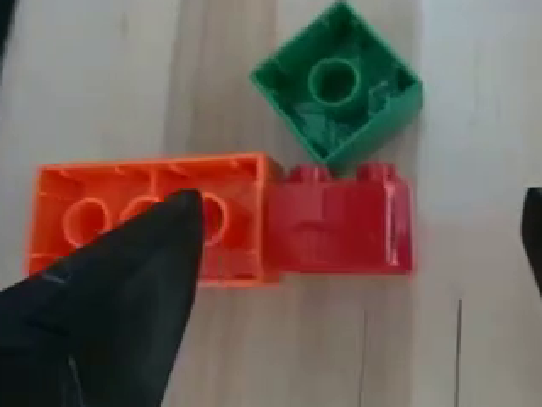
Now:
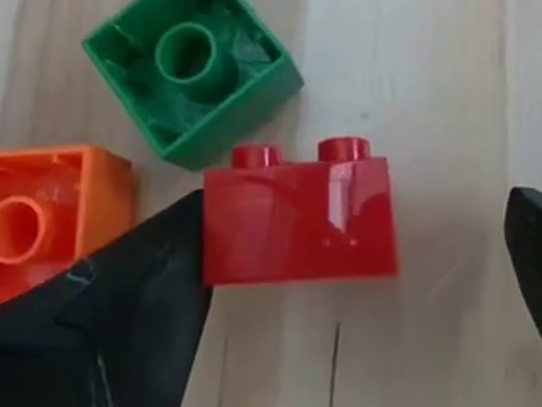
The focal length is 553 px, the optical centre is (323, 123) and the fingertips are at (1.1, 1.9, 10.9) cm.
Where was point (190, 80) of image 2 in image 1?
[339, 104]
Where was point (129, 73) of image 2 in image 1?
[287, 98]
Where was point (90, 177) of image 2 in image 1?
[264, 179]
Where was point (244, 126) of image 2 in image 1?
[381, 141]
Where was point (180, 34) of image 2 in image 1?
[328, 67]
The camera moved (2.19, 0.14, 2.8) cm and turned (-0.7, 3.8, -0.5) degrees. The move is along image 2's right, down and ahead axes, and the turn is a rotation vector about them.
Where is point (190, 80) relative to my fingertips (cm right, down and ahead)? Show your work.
In image 1: (339, 104)
Lens distortion: small
With the camera's turn undone = (339, 104) rotated by (0.7, -3.8, 0.5) degrees = (303, 97)
Parallax in x = 303 - 190 = 113 px
Pixels from centre = 303 - 323 = -20 px
Depth = (focal length * move right - pixels from centre * move ahead) / parallax = (553 * 2.19 - (-20) * 2.8) / 113 = (1211.07 - (-56)) / 113 = 1267.07 / 113 = 11.2 cm
Right of the camera = (x - centre x) * depth / focal length = (190 - 323) * 11.2 / 553 = -2.7 cm
Down from the camera = (y - centre y) * depth / focal length = (80 - 123) * 11.2 / 553 = -0.9 cm
From the fingertips = (right, down, depth) - fingertips = (-2.7, -0.9, 11.2) - (1.1, 1.9, 10.9) = (-3.8, -2.8, 0.3) cm
Between the fingers? no
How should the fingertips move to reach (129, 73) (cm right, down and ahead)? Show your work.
In image 1: (287, 98)
Lens distortion: small
With the camera's turn undone = (287, 98) rotated by (0.7, -3.8, 0.5) degrees = (250, 91)
Parallax in x = 250 - 129 = 121 px
Pixels from centre = 250 - 323 = -73 px
Depth = (focal length * move right - pixels from centre * move ahead) / parallax = (553 * 2.19 - (-73) * 2.8) / 121 = (1211.07 - (-204.4)) / 121 = 1415.47 / 121 = 11.7 cm
Right of the camera = (x - centre x) * depth / focal length = (129 - 323) * 11.7 / 553 = -4.1 cm
Down from the camera = (y - centre y) * depth / focal length = (73 - 123) * 11.7 / 553 = -1.1 cm
From the fingertips = (right, down, depth) - fingertips = (-4.1, -1.1, 11.7) - (1.1, 1.9, 10.9) = (-5.2, -3.0, 0.8) cm
Between the fingers? no
